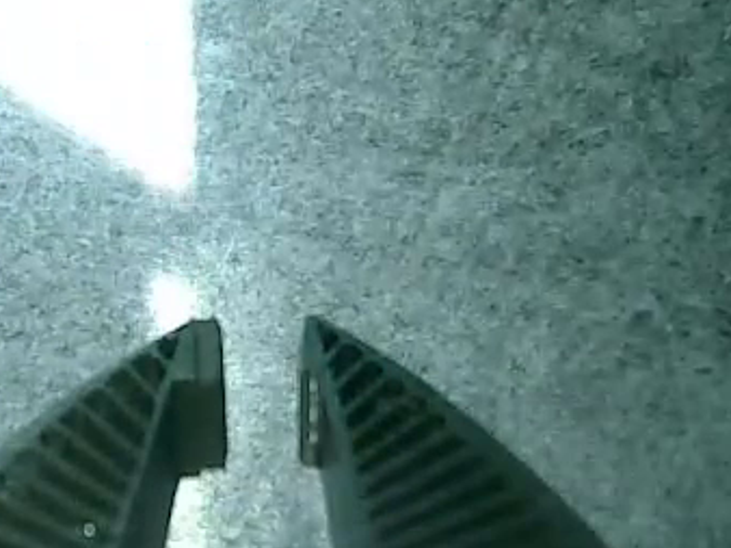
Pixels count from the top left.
The point at x=487, y=317 lies at roughly twenty-five centimetres from the camera.
The point at x=589, y=455 and the point at x=487, y=317 sit about four centimetres from each other.
The straight-line distance between the point at x=708, y=468 and the point at x=559, y=18 is twelve centimetres.
